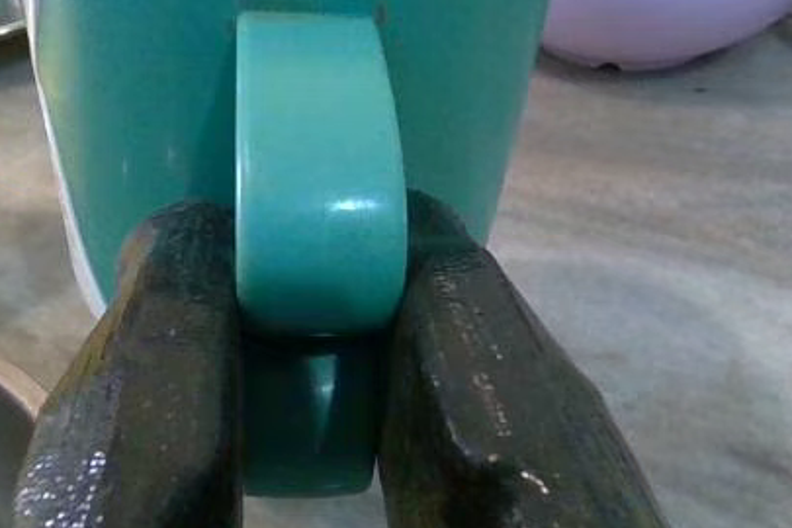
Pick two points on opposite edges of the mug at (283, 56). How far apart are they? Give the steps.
True span ≈ 7.3 cm
Edge pixels: (32, 27), (527, 85)
Apparent span = √((527 − 32)² + (85 − 27)²) = 498 px
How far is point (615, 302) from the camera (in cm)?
19.3
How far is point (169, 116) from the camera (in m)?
0.10
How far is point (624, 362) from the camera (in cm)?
17.6
